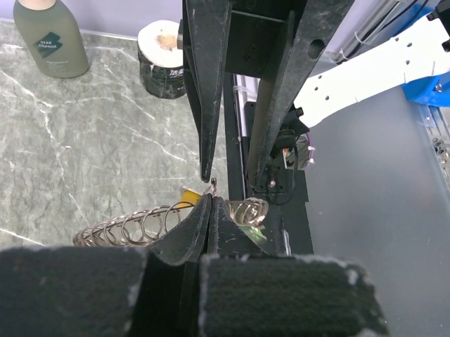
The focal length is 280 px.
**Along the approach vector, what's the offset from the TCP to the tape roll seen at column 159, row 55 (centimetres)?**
Around 35.3 cm forward.

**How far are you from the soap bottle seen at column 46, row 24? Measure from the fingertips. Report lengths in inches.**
Something like 17.1 in.

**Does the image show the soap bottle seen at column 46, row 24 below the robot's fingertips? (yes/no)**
No.

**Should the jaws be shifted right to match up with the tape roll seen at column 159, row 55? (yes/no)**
No

